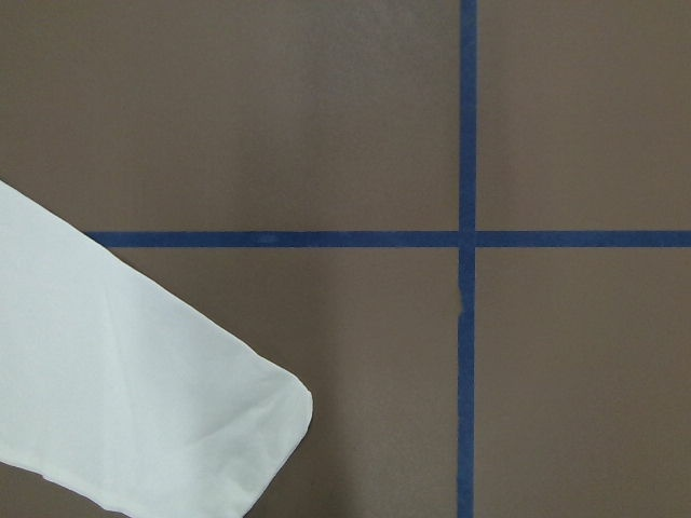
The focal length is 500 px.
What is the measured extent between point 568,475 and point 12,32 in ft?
1.434

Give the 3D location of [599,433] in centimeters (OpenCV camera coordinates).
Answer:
(15.1, 10.5, 29.8)

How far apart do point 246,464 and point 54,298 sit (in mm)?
158

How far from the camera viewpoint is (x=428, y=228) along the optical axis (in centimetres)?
30.0

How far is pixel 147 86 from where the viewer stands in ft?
1.006

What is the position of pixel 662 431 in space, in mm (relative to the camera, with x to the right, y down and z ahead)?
(188, 104, 297)

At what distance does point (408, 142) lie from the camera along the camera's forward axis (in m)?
0.300

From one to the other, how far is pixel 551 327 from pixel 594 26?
0.591 ft

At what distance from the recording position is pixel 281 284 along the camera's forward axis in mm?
305

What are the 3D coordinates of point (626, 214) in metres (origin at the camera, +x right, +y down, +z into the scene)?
(0.166, -0.026, 0.295)

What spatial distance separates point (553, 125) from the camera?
29.6cm

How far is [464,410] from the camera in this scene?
30.1cm

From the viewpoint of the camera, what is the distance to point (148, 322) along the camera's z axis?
12.11 inches

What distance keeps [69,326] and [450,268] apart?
23.8cm

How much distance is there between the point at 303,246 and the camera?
304 millimetres

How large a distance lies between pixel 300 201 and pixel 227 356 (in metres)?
0.105

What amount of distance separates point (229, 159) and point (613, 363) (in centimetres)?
26.2

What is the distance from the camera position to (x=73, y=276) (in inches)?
12.18
